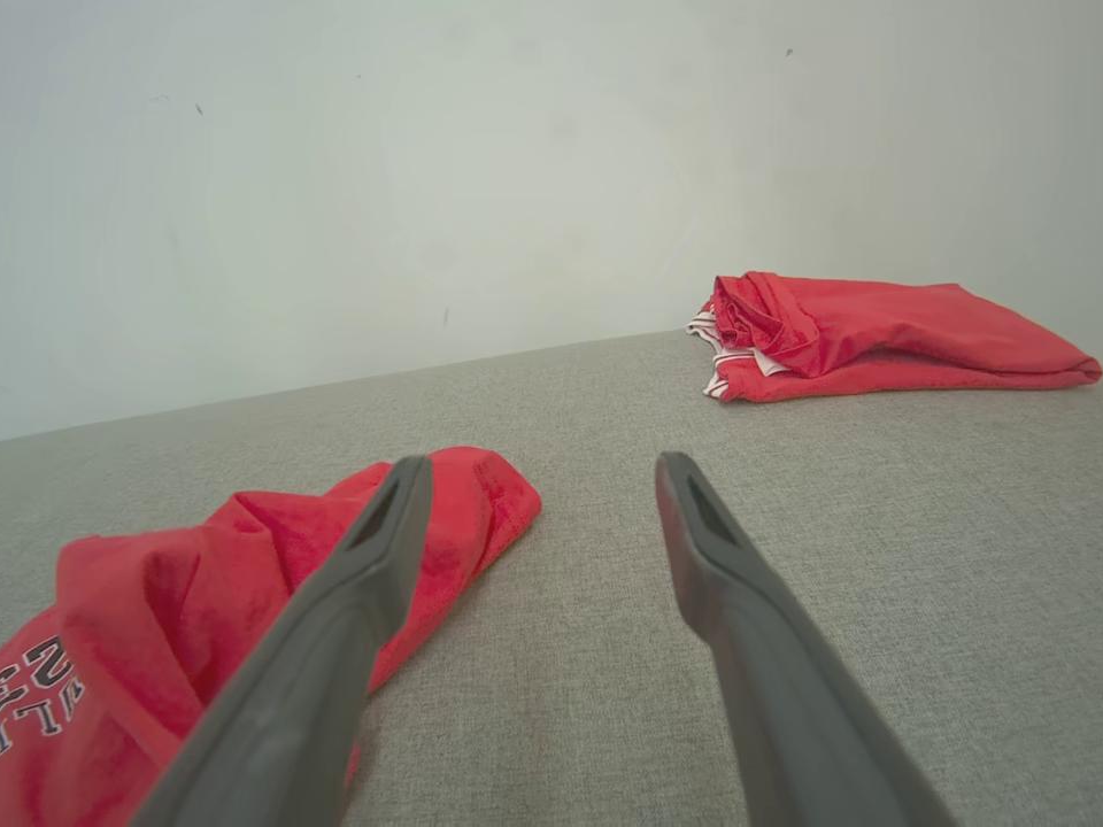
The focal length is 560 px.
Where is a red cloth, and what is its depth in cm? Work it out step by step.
Position in the image: (866, 337)
Edge pixels: (721, 338), (1037, 323)
Apparent size = √((1037 − 721)² + (338 − 323)²) = 316 px
Physical size ≈ 19.8 cm
Distance = focal length × physical size ÷ apparent size = 560 × 19.8 ÷ 316 = 35.1 cm
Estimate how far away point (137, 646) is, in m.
0.156
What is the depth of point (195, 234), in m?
0.591
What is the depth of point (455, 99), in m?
0.537
